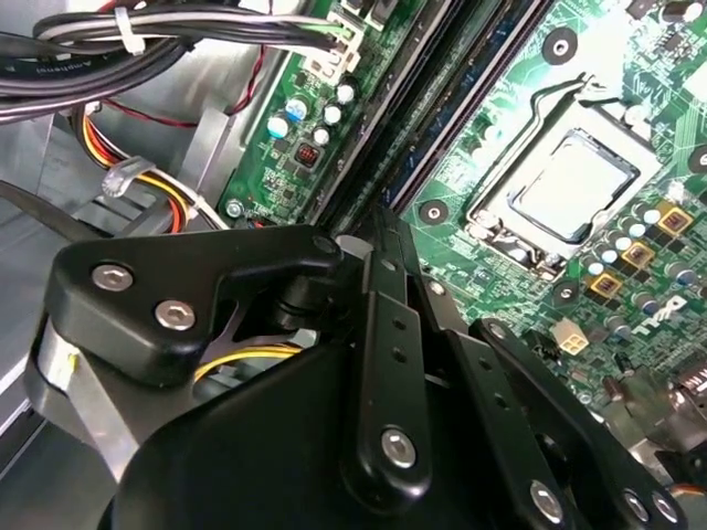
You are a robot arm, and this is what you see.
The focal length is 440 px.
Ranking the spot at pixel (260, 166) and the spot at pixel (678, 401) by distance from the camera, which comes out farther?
The spot at pixel (678, 401)
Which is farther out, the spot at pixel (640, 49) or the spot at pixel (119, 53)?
The spot at pixel (640, 49)
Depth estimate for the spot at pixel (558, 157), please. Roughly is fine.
Approx. 17 cm
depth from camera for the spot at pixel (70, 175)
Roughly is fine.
Approx. 16 cm
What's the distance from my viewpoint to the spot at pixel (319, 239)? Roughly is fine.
Approx. 12 cm
